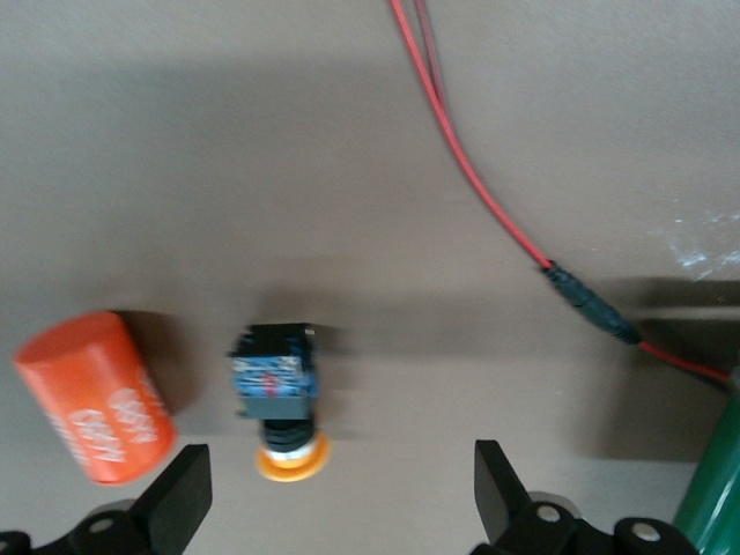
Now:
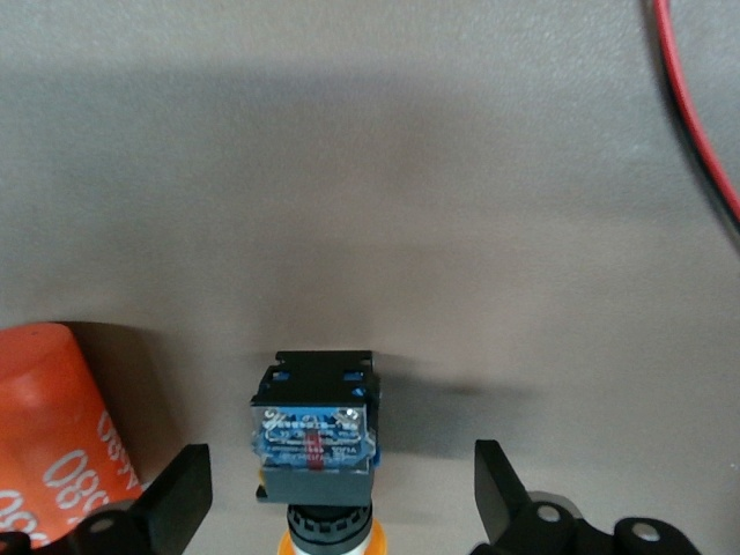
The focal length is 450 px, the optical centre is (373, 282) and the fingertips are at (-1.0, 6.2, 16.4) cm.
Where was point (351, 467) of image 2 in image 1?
[292, 394]
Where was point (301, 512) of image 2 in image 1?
[267, 424]
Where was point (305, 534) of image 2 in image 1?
[271, 438]
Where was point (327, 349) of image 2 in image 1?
[277, 323]
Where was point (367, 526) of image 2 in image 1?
[310, 433]
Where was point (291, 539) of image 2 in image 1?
[264, 443]
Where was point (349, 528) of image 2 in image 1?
[298, 434]
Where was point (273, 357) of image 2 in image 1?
[243, 328]
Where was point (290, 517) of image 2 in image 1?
[261, 428]
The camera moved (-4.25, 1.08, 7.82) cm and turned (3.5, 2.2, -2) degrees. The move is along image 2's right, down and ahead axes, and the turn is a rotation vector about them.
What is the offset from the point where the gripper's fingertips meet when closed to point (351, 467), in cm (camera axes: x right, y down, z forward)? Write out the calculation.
In image 1: (292, 394)
Lens distortion: small
Corrected for the turn = (292, 394) rotated by (-3.5, -2.2, 2) degrees = (268, 421)
Parallax in x = 268 - 351 = -83 px
Pixels from centre = 268 - 373 = -105 px
Depth = (focal length * move right - pixels from centre * move ahead) / parallax = (450 * (-4.25) - (-105) * 7.82) / (-83) = (-1912.5 - (-821.1)) / (-83) = -1091.4 / (-83) = 13.1 cm
Right of the camera = (x - centre x) * depth / focal length = (351 - 373) * 13.1 / 450 = -0.6 cm
Down from the camera = (y - centre y) * depth / focal length = (467 - 282) * 13.1 / 450 = 5.4 cm
Offset = (right, down, depth) - fingertips = (-0.6, 5.4, 13.1) - (-1.0, 6.2, 16.4) = (0.4, -0.8, -3.3) cm
Between the fingers? maybe
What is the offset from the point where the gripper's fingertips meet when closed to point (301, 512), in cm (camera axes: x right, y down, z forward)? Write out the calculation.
In image 1: (267, 424)
Lens distortion: small
Corrected for the turn = (267, 424) rotated by (-3.5, -2.2, 2) degrees = (241, 452)
Parallax in x = 241 - 301 = -60 px
Pixels from centre = 241 - 373 = -132 px
Depth = (focal length * move right - pixels from centre * move ahead) / parallax = (450 * (-4.25) - (-132) * 7.82) / (-60) = (-1912.5 - (-1032.24)) / (-60) = -880.26 / (-60) = 14.7 cm
Right of the camera = (x - centre x) * depth / focal length = (301 - 373) * 14.7 / 450 = -2.4 cm
Down from the camera = (y - centre y) * depth / focal length = (512 - 282) * 14.7 / 450 = 7.5 cm
Offset = (right, down, depth) - fingertips = (-2.4, 7.5, 14.7) - (-1.0, 6.2, 16.4) = (-1.4, 1.3, -1.7) cm
Between the fingers? maybe
